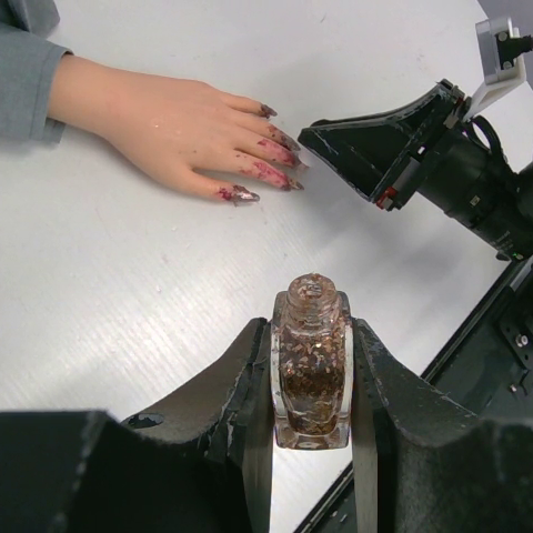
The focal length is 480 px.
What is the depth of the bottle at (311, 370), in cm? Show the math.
Real size ≈ 4.7 cm
Edge pixels: (311, 273), (311, 449)
Size in the image = 449 - 273 = 176 px
Distance from the camera = focal length · real size / size in the image = 480 · 4.7 / 176 = 12.8 cm
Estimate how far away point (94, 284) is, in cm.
34.2
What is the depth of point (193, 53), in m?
0.422
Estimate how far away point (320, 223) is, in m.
0.451
